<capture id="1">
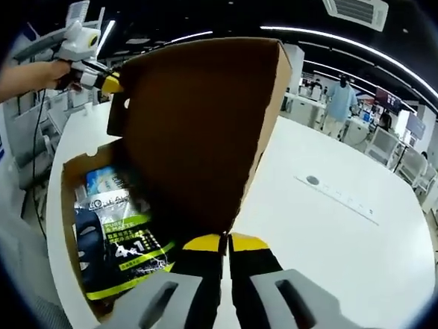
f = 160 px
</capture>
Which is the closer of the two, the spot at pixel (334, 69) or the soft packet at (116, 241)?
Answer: The soft packet at (116, 241).
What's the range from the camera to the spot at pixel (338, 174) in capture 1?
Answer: 405 millimeters.
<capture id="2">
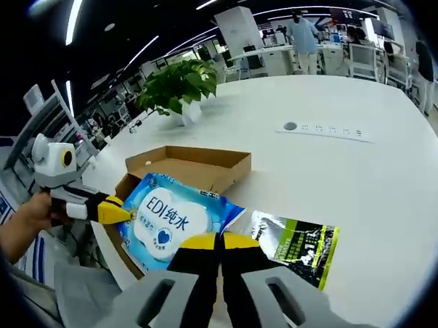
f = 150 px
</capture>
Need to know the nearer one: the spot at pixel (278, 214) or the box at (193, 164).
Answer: The spot at pixel (278, 214).
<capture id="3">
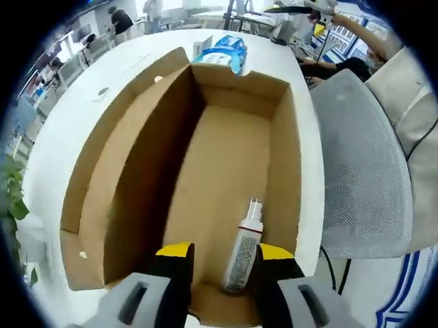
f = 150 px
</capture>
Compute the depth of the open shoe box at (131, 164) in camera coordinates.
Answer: 111 millimeters.
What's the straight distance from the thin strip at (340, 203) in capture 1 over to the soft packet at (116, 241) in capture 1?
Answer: 448 millimeters.
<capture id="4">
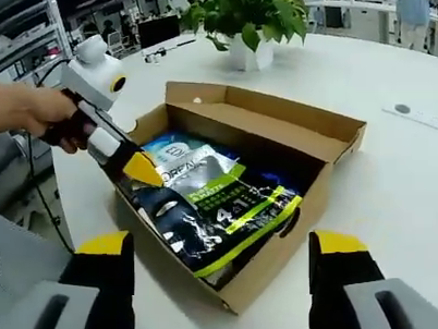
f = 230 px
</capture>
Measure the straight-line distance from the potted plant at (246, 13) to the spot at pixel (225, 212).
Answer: 528 millimeters.
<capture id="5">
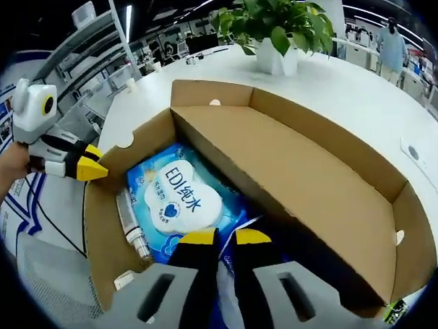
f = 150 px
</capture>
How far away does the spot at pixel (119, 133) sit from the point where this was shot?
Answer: 404 millimeters.
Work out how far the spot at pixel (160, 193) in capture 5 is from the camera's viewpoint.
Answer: 161 millimeters.
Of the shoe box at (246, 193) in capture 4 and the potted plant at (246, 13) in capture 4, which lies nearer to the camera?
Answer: The shoe box.
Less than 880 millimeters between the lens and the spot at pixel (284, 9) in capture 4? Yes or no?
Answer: Yes.
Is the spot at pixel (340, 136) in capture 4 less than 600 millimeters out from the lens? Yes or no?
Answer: Yes.
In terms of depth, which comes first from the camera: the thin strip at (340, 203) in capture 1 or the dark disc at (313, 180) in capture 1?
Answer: The thin strip.
